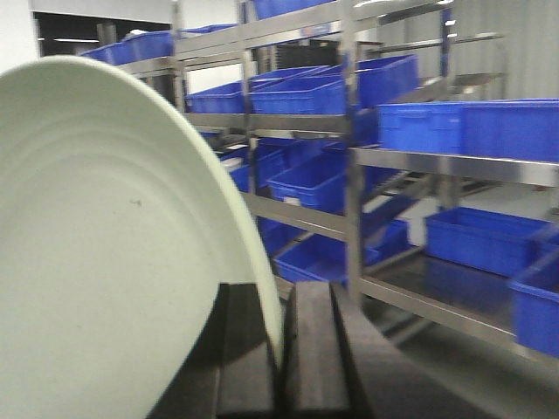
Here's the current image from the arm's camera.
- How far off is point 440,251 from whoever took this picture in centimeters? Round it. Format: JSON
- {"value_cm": 192}
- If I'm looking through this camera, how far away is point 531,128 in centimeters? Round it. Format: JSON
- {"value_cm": 125}
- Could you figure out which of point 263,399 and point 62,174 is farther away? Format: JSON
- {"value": "point 62,174"}
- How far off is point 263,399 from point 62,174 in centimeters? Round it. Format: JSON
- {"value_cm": 14}
